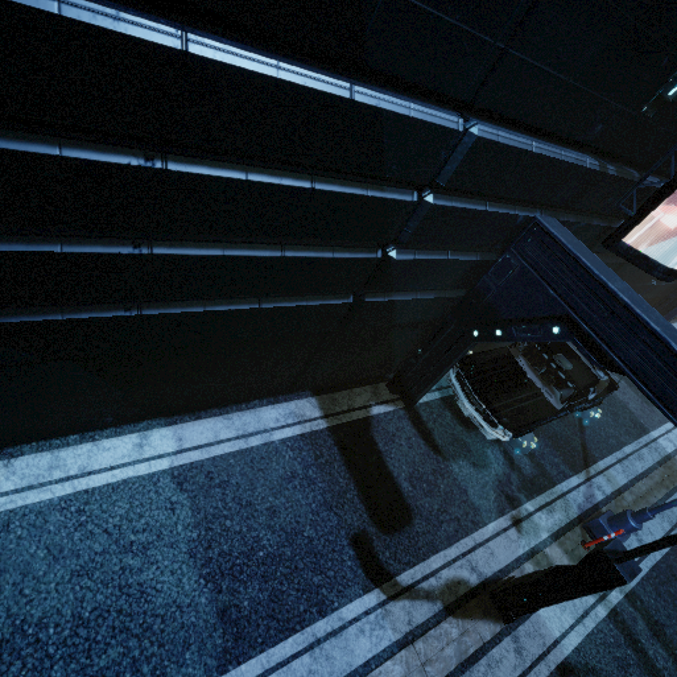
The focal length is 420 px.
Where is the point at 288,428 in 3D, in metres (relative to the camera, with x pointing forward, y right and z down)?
(8.19, -0.97, 1.70)

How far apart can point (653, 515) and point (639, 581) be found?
5.58 ft

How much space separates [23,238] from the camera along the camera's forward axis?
11.4ft

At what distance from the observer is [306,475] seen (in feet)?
25.4

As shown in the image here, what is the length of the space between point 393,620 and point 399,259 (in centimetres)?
557

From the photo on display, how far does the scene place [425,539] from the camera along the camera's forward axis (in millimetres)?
7984

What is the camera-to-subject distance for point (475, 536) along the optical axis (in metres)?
8.49

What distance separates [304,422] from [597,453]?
8.52 m

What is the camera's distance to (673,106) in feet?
21.2

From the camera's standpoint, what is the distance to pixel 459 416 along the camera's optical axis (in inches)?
412

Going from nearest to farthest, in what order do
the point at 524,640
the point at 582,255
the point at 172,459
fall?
the point at 582,255 < the point at 172,459 < the point at 524,640

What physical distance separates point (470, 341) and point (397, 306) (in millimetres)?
1930

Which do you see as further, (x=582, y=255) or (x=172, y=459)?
(x=172, y=459)

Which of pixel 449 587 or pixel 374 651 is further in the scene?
pixel 449 587

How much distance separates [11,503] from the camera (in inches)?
221

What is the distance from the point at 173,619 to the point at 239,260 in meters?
4.74

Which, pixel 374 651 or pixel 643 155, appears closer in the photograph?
pixel 374 651

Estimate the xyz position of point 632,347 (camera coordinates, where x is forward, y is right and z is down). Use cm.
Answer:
(596, 403, 11)

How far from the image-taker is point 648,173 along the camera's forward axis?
727 centimetres

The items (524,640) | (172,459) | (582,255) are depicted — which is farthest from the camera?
(524,640)

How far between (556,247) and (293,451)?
18.5 ft

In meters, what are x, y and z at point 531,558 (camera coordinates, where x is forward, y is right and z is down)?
(8.70, 3.77, 4.30)

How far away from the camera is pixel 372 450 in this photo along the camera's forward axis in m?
8.72
